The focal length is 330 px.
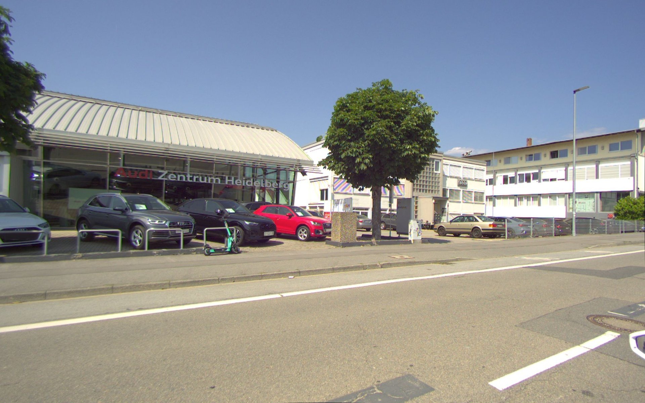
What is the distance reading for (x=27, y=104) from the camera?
8.81 m

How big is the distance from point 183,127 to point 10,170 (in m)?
8.20

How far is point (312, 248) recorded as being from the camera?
11.9 m

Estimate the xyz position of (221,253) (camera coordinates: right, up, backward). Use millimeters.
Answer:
(-3160, -1454, -10101)

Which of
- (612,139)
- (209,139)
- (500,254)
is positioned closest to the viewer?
(500,254)

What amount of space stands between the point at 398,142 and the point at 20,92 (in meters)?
12.2

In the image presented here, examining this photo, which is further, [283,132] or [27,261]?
[283,132]

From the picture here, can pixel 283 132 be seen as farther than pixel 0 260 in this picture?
Yes

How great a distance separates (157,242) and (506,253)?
12.9 meters

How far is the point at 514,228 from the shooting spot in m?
21.2

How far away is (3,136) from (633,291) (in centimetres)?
1501

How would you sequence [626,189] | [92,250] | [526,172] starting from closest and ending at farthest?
[92,250] → [626,189] → [526,172]

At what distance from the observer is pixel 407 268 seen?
8.91 meters

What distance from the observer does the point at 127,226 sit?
33.7ft

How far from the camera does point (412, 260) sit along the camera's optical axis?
10.5 m

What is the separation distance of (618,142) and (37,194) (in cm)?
5788

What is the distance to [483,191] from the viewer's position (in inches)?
2187

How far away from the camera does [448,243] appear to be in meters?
14.4

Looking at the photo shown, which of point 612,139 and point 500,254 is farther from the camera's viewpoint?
point 612,139

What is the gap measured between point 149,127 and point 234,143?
4.51 meters

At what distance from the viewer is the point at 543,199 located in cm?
4797

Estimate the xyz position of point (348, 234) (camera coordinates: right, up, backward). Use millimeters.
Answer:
(942, -1190, -13232)

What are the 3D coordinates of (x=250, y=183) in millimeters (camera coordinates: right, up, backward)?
(-4172, 1103, -18536)
